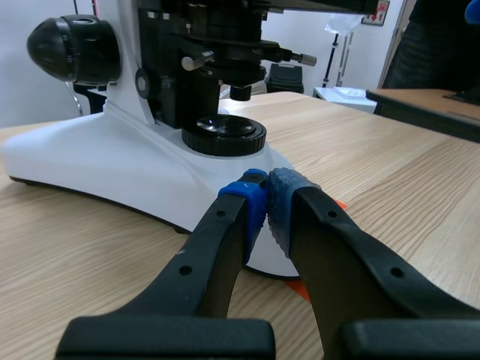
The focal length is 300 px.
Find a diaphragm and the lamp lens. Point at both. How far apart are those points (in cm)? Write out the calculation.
Diaphragm: pixel (234, 69), depth ≈ 19.1 cm
Lamp lens: pixel (223, 131), depth ≈ 20.9 cm
Difference in the image plane ≈ 3.8 cm
Depth difference = 20.9 − 19.1 = 1.8 cm
Total distance = √(difference in the image plane² + depth difference²) = √(3.8² + 1.8²) = 4.2 cm
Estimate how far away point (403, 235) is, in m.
0.267
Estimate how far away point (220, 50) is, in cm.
18.2
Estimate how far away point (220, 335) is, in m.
0.049
